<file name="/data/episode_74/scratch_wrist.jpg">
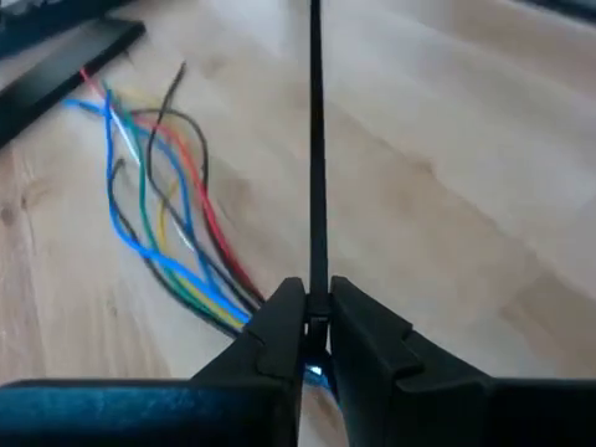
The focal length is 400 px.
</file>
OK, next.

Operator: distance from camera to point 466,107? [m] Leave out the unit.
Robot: 0.192
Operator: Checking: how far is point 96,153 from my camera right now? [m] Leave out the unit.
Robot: 0.220
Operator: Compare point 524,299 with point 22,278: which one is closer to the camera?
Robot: point 524,299
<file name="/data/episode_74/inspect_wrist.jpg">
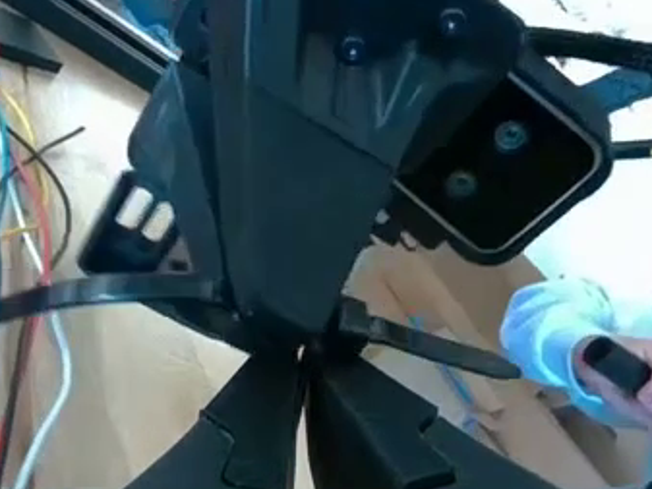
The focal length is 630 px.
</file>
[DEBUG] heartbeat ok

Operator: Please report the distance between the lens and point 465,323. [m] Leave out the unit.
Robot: 2.842
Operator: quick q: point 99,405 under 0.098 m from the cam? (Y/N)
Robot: N
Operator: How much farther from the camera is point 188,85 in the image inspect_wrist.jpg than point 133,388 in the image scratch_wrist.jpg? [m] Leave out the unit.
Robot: 0.085
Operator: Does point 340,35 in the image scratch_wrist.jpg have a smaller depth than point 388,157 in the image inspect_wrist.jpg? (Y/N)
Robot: N
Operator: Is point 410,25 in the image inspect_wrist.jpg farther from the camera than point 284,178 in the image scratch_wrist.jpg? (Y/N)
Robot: N
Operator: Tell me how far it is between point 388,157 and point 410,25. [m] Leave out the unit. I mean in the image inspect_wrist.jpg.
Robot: 0.031
